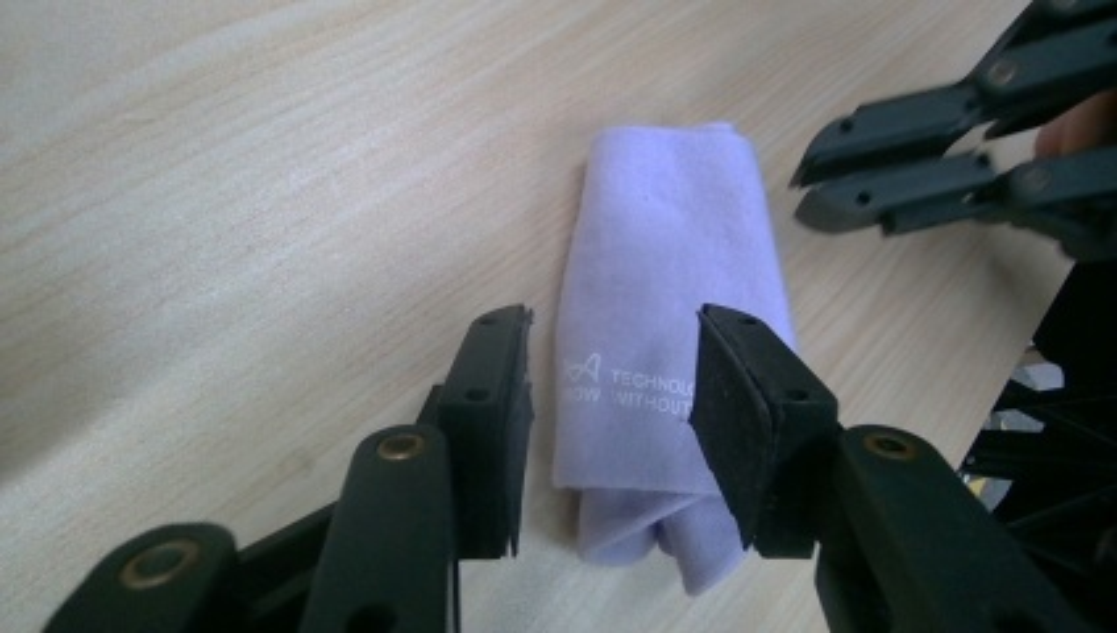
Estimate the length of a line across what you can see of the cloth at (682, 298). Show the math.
Real size ≈ 10.8 cm
Endpoints: (636, 560), (713, 124)
Apparent size = √((713 - 636)² + (560 - 124)²) = 443 px
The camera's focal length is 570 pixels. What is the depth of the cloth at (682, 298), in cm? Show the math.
Depth = focal length × real size / apparent size = 570 × 10.8 / 443 = 13.9 cm
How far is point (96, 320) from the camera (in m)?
0.101
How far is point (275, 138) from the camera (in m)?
0.118
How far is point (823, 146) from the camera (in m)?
0.136
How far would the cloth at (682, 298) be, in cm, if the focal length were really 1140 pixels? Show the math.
Depth = focal length × real size / apparent size = 1140 × 10.8 / 443 = 27.8 cm
